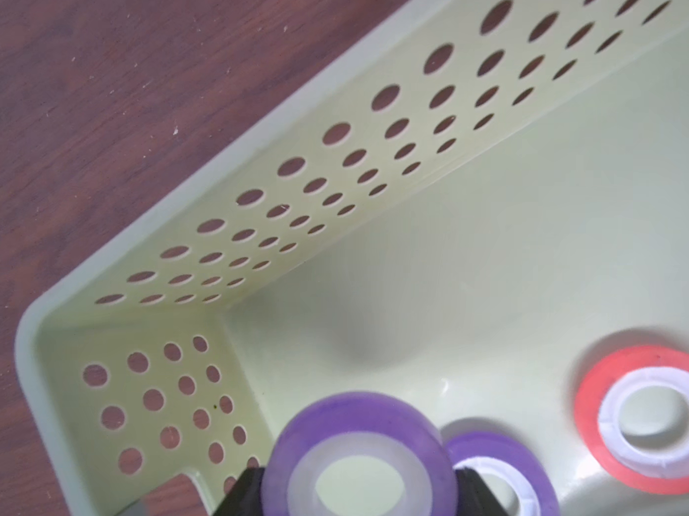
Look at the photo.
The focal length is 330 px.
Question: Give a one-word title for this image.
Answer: Tapes

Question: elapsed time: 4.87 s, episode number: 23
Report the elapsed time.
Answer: The elapsed time is 4.87 s.

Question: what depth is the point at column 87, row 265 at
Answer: 3.9 in

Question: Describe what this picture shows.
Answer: A gripper holds a purple roll of tape over a pale basket with perforated sides, with a smaller purple roll and a red-orange roll inside it, on a dark wooden surface.

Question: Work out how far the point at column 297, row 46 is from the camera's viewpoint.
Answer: 6.9 in

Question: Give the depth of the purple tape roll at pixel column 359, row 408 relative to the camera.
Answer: 3.1 in

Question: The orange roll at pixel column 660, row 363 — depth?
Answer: 4.6 in

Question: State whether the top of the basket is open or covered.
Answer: Open

